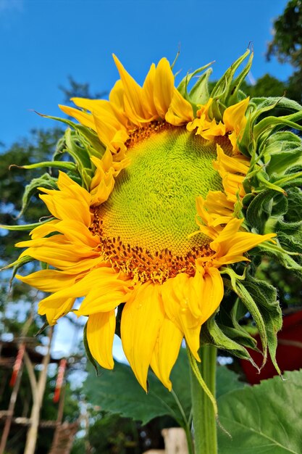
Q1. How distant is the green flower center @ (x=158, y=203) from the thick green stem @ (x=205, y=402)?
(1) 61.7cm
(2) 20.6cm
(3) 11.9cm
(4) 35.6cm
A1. (2)

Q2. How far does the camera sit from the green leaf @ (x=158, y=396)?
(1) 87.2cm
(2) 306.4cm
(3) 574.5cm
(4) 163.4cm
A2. (1)

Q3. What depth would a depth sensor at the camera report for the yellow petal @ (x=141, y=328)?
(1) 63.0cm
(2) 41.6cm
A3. (1)

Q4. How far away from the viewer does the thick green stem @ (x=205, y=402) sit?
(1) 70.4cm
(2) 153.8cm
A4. (1)

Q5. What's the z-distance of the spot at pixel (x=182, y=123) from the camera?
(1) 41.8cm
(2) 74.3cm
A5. (2)

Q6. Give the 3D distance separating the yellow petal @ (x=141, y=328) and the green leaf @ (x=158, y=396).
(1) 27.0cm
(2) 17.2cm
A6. (1)

